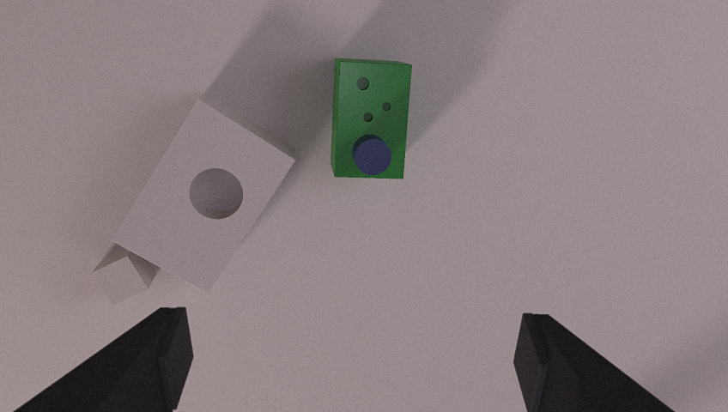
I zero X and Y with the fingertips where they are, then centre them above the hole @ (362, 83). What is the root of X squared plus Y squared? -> 4.8cm.
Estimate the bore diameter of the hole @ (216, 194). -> 3.9cm.
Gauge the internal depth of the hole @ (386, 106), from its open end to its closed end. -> 0.5cm.
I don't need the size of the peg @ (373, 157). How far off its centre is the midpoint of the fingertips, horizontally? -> 4.6cm.
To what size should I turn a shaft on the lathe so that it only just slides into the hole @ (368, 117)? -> 0.7cm.
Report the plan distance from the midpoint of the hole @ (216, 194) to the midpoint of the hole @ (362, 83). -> 13.5cm.
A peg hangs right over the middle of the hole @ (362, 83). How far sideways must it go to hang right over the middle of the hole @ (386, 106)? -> 2.4cm.
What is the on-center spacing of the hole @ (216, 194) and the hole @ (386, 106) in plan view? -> 14.1cm.
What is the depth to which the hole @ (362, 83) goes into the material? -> 0.8cm.
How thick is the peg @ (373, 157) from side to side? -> 2.6cm.
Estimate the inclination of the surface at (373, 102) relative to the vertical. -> 90 deg.
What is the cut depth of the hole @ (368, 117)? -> 0.7cm.
